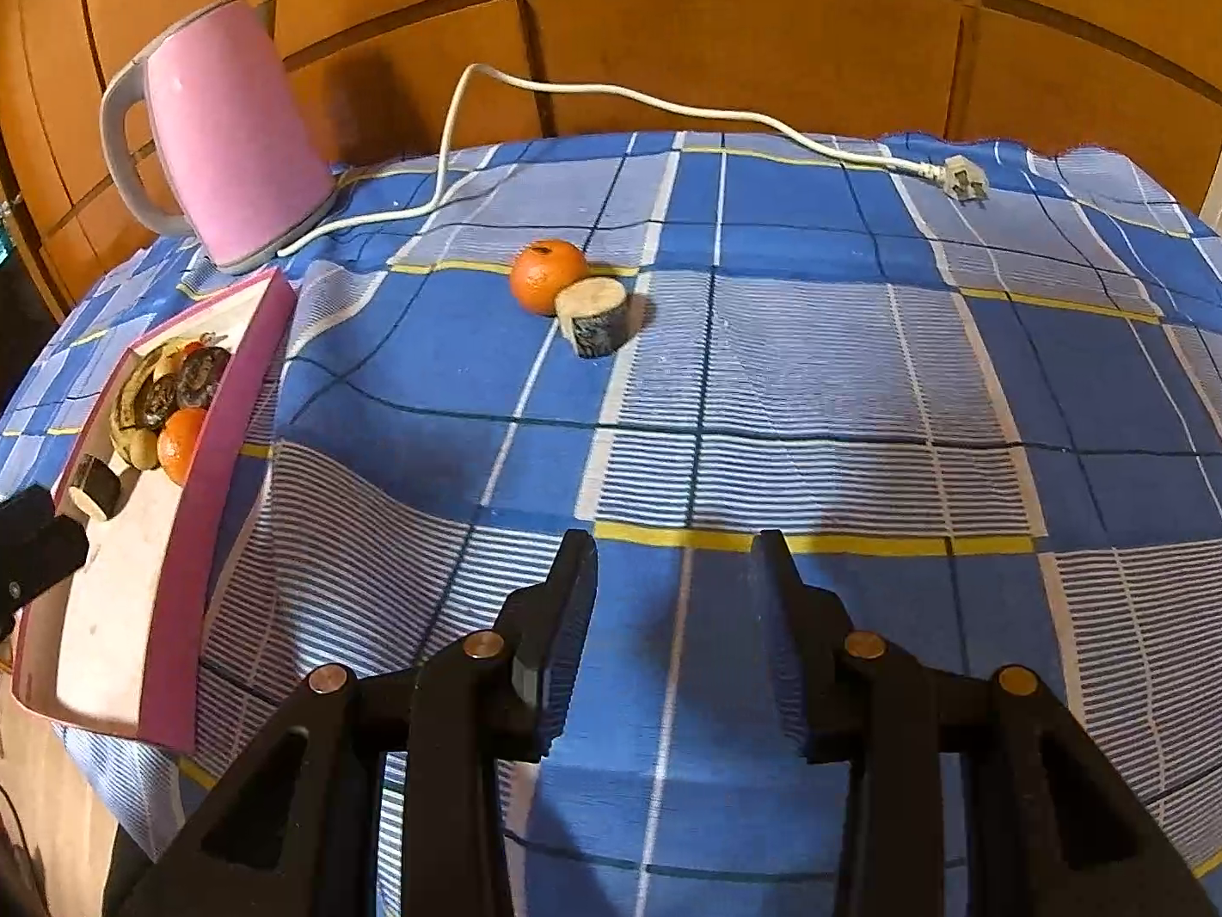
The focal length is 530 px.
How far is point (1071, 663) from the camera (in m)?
0.122
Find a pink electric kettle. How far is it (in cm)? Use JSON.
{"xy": [251, 184], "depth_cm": 29.5}
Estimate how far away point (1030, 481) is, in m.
0.173
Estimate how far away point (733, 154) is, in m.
0.364
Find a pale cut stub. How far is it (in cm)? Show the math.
Pixel: (590, 309)
Opposite edges: (557, 318), (626, 316)
Apparent size = sqrt((626 - 557)**2 + (318 - 316)**2) = 69 px
True size ~ 3.0 cm
Distance = focal length * true size / apparent size = 530 * 3.0 / 69 = 23.0 cm
